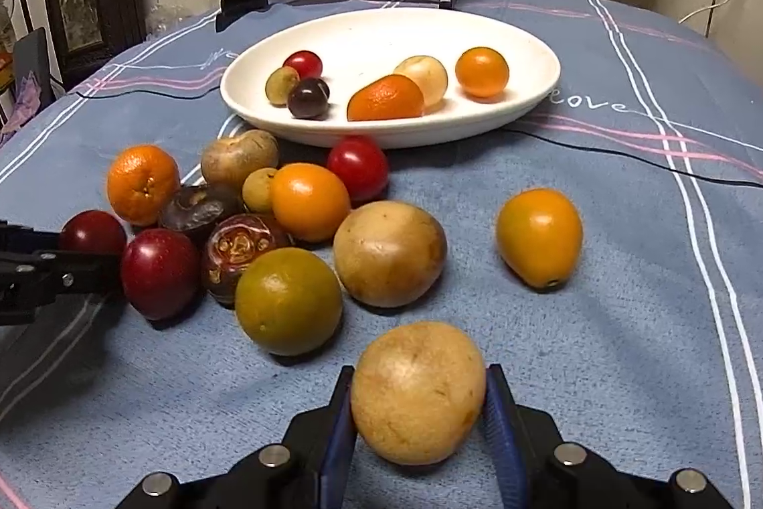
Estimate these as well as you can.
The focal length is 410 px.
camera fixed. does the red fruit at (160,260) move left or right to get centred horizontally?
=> Right.
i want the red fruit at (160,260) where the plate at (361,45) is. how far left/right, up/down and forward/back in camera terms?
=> Right: 4.6 centimeters, up: 21.2 centimeters, forward: 20.7 centimeters.
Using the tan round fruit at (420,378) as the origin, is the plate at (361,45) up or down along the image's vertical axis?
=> Up.
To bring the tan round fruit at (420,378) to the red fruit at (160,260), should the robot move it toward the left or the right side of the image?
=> Left.
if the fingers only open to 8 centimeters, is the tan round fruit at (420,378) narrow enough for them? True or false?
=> True.
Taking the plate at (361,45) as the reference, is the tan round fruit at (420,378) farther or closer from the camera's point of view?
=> Closer.
